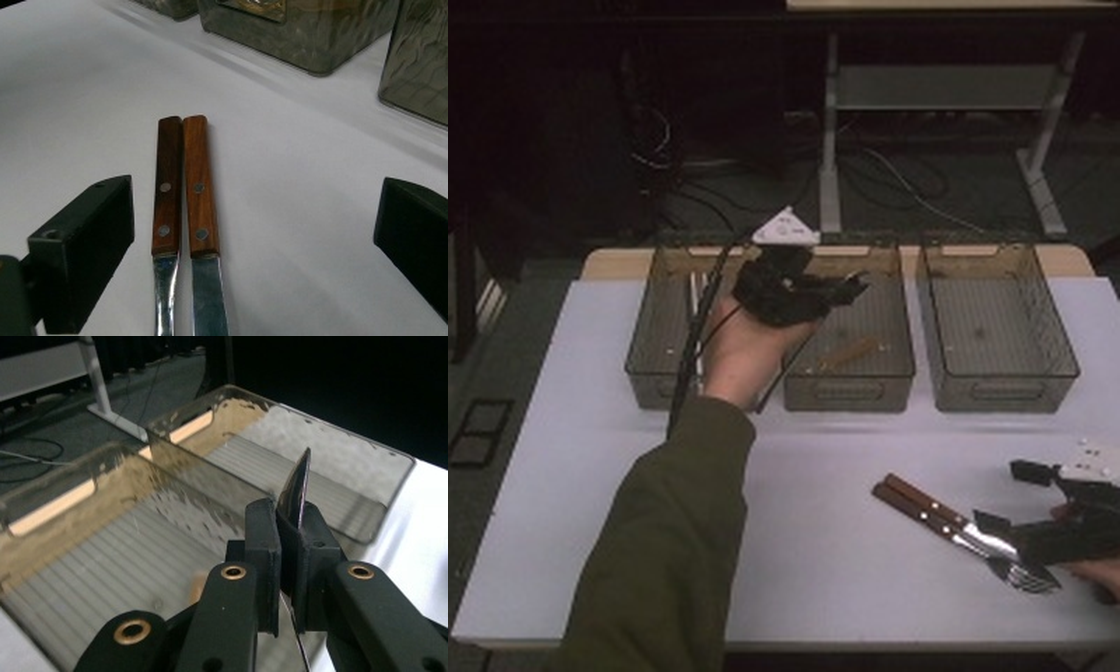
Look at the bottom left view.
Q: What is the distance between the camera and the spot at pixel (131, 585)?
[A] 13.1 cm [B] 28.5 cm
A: [B] 28.5 cm
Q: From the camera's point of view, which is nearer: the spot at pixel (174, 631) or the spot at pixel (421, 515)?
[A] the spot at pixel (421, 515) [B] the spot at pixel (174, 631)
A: [B] the spot at pixel (174, 631)
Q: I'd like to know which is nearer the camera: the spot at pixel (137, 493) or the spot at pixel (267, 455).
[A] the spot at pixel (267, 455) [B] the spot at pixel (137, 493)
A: [B] the spot at pixel (137, 493)
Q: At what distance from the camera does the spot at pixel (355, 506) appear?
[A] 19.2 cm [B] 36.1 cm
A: [B] 36.1 cm
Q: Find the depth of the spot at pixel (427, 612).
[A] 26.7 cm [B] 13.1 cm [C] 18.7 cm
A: [A] 26.7 cm
